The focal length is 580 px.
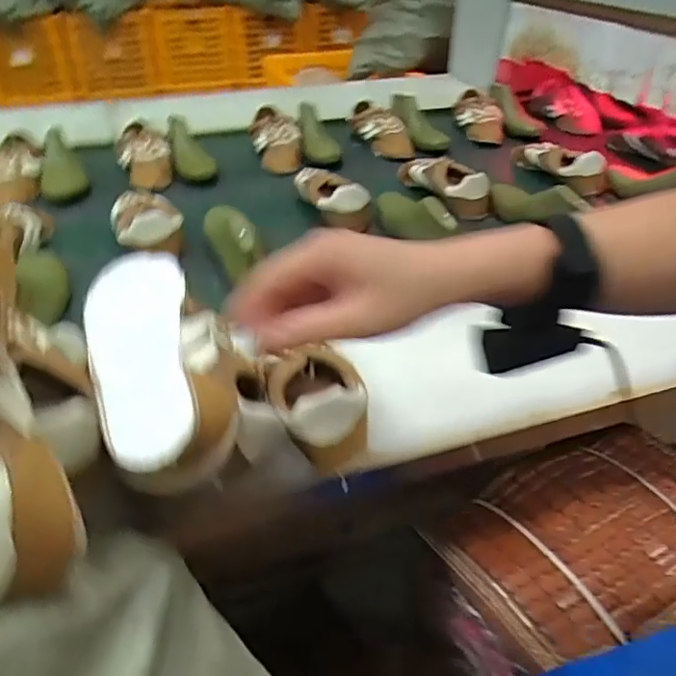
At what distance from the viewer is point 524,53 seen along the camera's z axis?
1568mm

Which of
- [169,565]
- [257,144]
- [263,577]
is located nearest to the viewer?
[169,565]

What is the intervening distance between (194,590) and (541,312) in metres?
0.31

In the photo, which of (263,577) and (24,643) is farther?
(263,577)

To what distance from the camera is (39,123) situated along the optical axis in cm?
136.3

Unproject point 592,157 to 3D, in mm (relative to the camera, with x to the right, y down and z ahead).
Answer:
(519, -368, 1190)

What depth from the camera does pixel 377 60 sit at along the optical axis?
6.421ft

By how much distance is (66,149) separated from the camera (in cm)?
117.5

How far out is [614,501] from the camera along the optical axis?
66.6 centimetres

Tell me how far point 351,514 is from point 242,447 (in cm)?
61.7

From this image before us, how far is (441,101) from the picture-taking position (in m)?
1.62

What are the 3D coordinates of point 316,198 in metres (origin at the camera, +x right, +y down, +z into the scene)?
(-0.038, -0.242, 1.016)

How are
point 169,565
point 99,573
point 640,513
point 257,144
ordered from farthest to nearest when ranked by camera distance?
point 257,144 > point 640,513 > point 169,565 > point 99,573

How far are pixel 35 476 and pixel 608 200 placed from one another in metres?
1.16

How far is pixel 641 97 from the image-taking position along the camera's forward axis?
1178 millimetres

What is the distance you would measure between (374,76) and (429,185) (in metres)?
0.98

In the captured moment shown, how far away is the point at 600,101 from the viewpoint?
1520 millimetres

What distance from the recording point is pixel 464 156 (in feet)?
4.63

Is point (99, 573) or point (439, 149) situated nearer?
point (99, 573)

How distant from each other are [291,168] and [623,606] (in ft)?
3.47

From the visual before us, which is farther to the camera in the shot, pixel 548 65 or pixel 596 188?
pixel 548 65

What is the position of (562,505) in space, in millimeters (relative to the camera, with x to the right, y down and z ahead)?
(254, 189, 660)

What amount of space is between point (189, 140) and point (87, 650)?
43.19 inches
